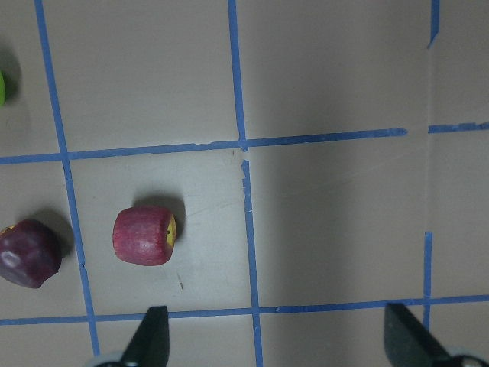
Estimate how much forward motion is left before the fingertips come level with the red apple at [145, 229]. Report lengths in cm. Use a full sentence. -> Measured along the approach axis, the fingertips are short of the red apple at [145, 229] by 26.3 cm.
How far to the side of the end effector does the red apple at [145, 229] lie (cm)? Use a full sentence. -> The lateral shift required before the jaws line up with the red apple at [145, 229] is 13.6 cm to the left.
